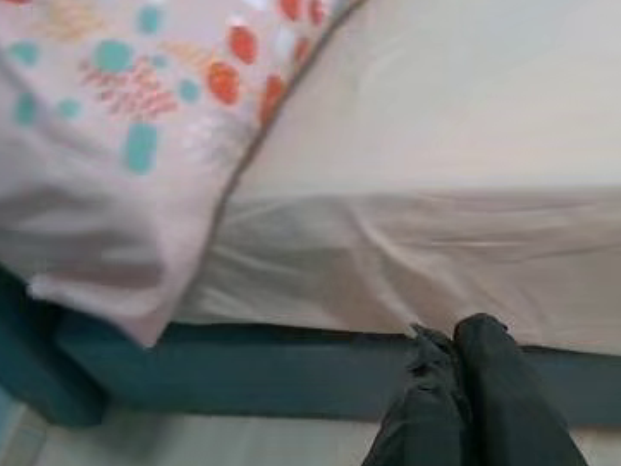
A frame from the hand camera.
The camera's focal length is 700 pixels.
The z-distance from the camera to the spot at pixel [93, 55] is five hundred fifty-two millimetres.
Measured from the camera, the spot at pixel [74, 78] is five hundred forty-three millimetres away.
Looking at the spot at pixel [276, 396] and the spot at pixel [427, 222], the one further back is the spot at pixel [276, 396].
The segment joining the spot at pixel [276, 396] and the spot at pixel [236, 147] has a length of four hundred one millimetres.
Judging by eye, the spot at pixel [49, 263] is six hundred eleven millimetres from the camera.
Measured from the camera, the spot at pixel [121, 71] is five hundred forty-nine millimetres away.
